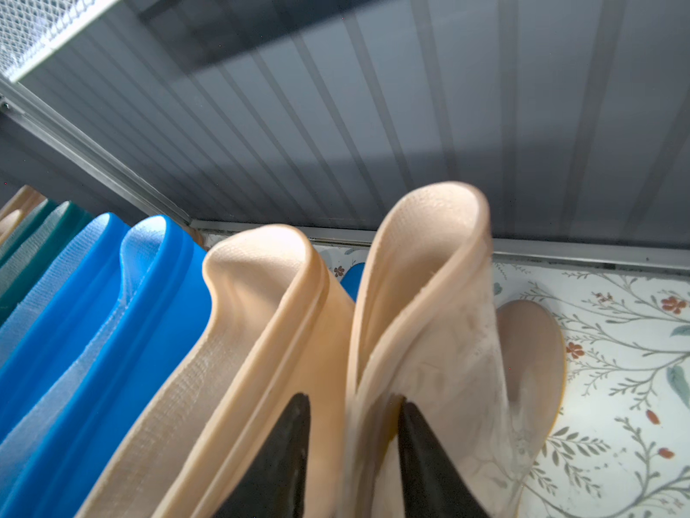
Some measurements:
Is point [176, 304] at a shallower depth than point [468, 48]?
Yep.

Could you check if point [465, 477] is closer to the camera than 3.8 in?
Nope.

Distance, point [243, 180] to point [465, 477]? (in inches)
I'd say 19.3 in.

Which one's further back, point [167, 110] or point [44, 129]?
Point [44, 129] is further away.

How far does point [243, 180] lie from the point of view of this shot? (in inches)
Maybe 20.1 in.

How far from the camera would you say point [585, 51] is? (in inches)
Roughly 7.3 in from the viewpoint.

